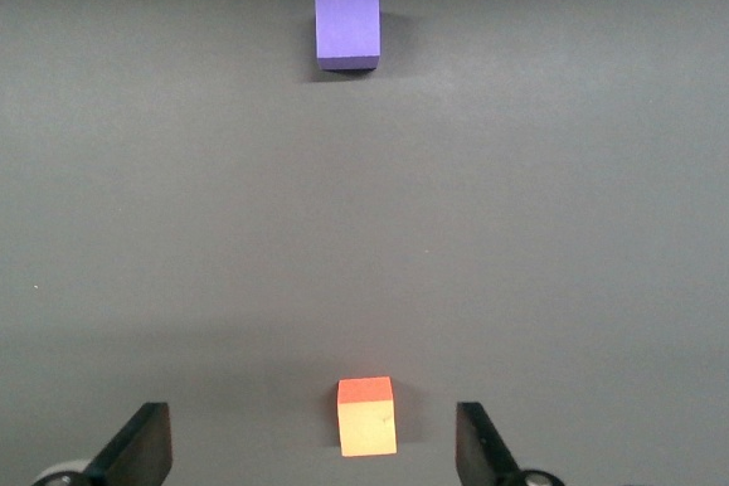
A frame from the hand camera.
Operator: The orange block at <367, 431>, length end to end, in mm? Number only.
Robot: 84
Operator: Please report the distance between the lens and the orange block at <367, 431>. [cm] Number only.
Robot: 53.4
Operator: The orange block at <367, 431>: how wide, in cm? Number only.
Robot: 5.9
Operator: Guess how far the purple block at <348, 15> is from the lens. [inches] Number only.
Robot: 18.2
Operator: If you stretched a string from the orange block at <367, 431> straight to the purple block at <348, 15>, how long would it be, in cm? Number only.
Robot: 42.9
